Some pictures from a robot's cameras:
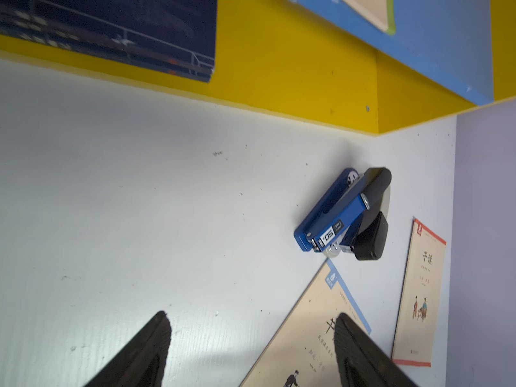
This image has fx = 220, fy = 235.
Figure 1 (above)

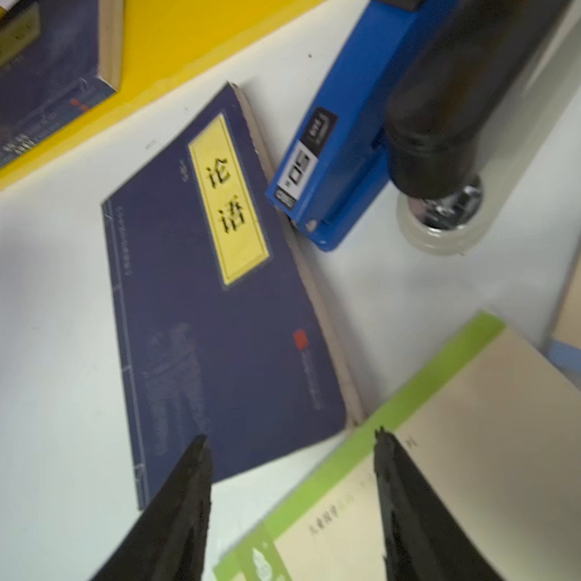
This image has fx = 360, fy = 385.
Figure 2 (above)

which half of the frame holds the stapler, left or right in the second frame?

right

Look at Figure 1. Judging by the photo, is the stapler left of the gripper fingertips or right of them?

right

